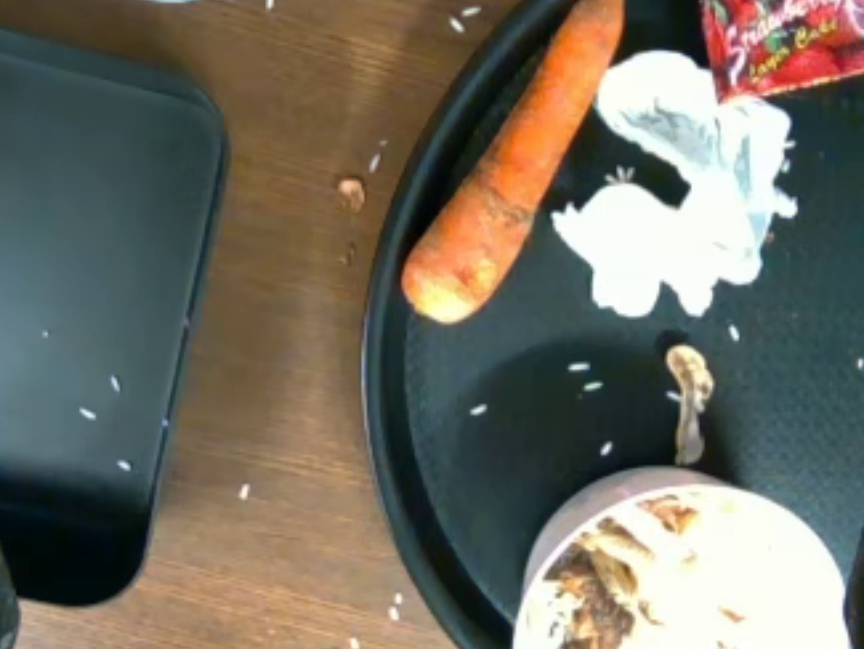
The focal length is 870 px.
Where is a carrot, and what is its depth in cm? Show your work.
Position in the image: (511, 160)
Opposite edges: (425, 314), (624, 12)
Apparent size = √((624 − 425)² + (314 − 12)²) = 362 px
Real size ≈ 12.1 cm
Depth = focal length × real size / apparent size = 870 × 12.1 / 362 = 29.1 cm
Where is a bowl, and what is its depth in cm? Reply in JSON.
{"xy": [676, 605], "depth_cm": 32.7}
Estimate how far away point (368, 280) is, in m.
0.322
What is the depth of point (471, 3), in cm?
30.7
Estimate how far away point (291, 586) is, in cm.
34.2
